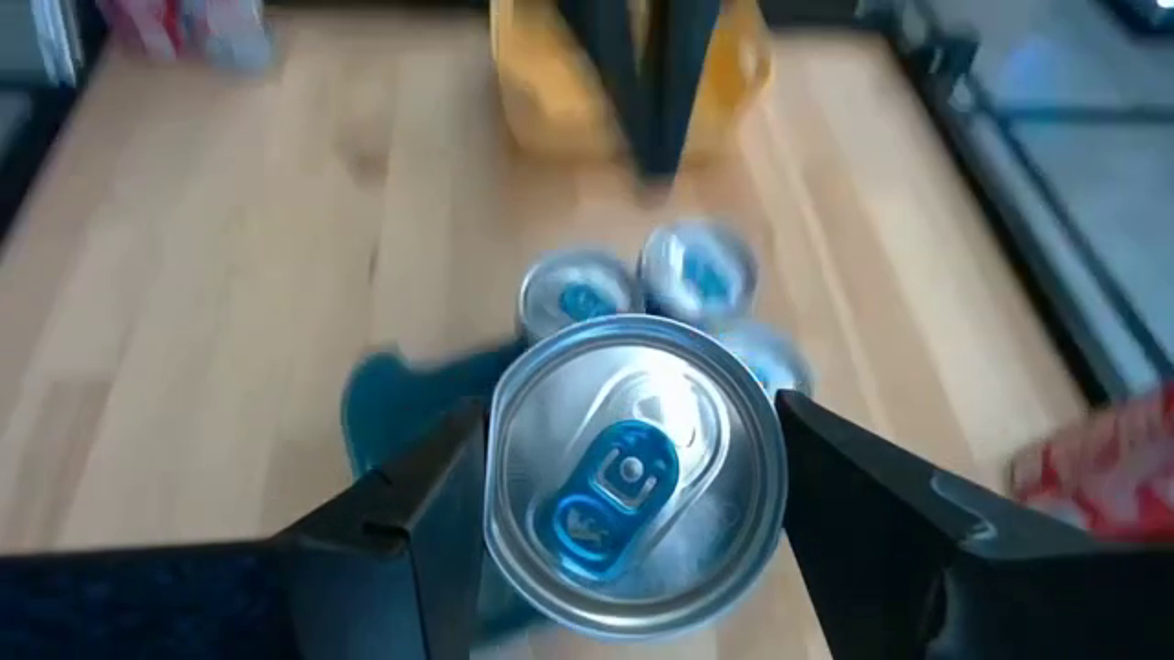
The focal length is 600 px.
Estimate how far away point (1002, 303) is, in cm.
44.3
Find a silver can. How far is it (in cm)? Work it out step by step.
Location: (580, 286)
Edges: (518, 304), (627, 273)
Size in the image = √((627 - 518)² + (304 - 273)²) = 113 px
Actual size ≈ 4.8 cm
Depth = focal length · actual size / size in the image = 600 · 4.8 / 113 = 25.5 cm
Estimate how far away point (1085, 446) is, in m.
0.314
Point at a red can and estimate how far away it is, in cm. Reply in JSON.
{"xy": [1094, 475], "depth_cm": 30.6}
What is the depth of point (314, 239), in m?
0.410
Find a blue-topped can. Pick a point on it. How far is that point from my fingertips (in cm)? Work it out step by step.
Where the fingertips would meet: at (646, 430), depth ≈ 10.9 cm
Blue-topped can: at (699, 272), depth ≈ 25.5 cm
Forward = object depth - fingertip depth = 25.5 - 10.9 = 14.6 cm
Right of the fingertips ≈ 3.7 cm
Down from the fingertips ≈ -4.3 cm
Straight-line distance = √(forward² + right² + down²) = √(14.6² + 3.7² + (-4.3)²) = 15.7 cm
